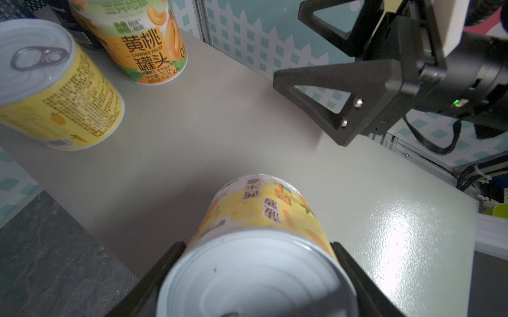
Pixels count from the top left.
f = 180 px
the move, not forward, that aims the claw at the yellow can located at (x=62, y=103)?
A. 137 mm right / 60 mm down
B. 137 mm right / 60 mm up
C. 137 mm left / 60 mm up
D. 137 mm left / 60 mm down
Answer: C
What distance along the pointing axis separates the jaws from the yellow can located at (x=62, y=103)?
A. 97 mm
B. 67 mm
Answer: B
